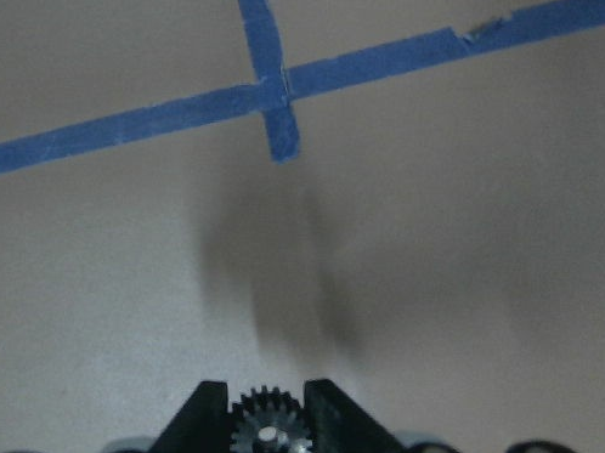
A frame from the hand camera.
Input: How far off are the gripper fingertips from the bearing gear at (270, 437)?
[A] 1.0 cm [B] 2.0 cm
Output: [B] 2.0 cm
